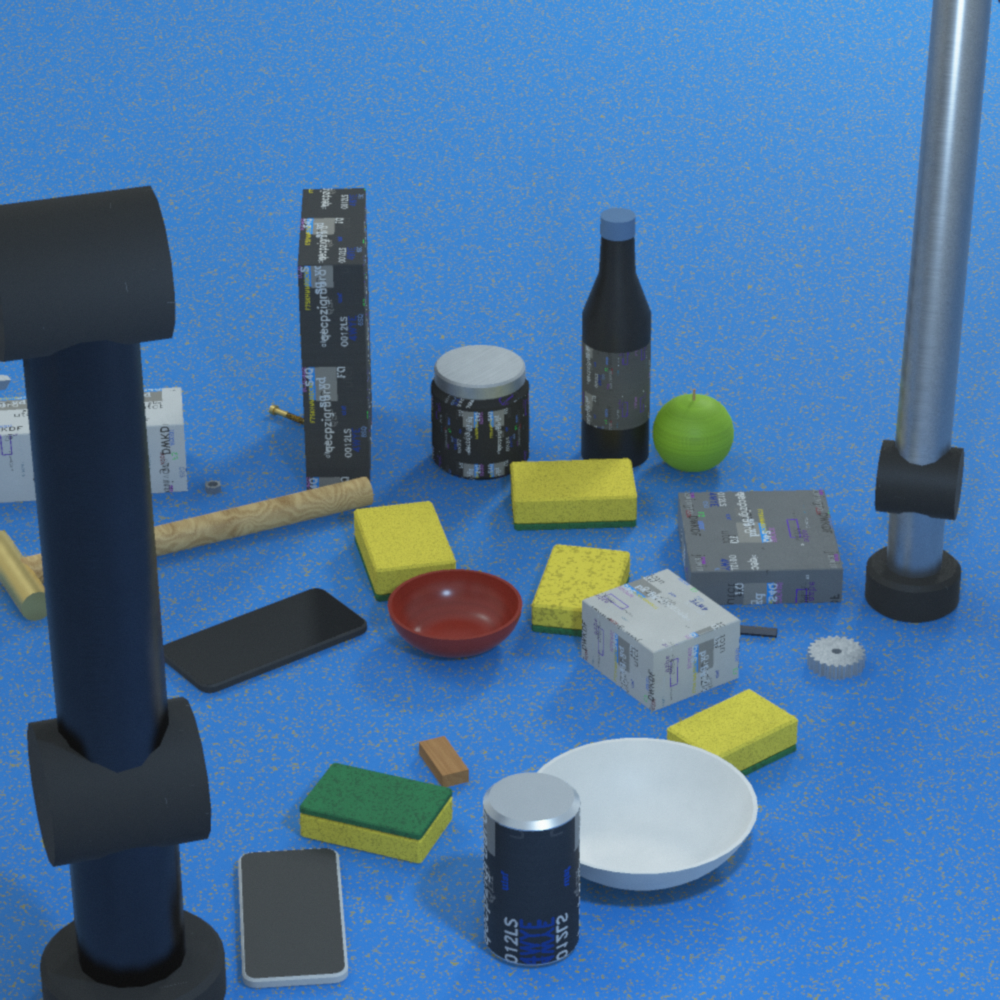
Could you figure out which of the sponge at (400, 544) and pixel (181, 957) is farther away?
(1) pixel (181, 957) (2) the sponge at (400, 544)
(2)
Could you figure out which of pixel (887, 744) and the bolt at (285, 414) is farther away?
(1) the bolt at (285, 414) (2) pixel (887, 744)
(1)
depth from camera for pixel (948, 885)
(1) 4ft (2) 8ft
(2)
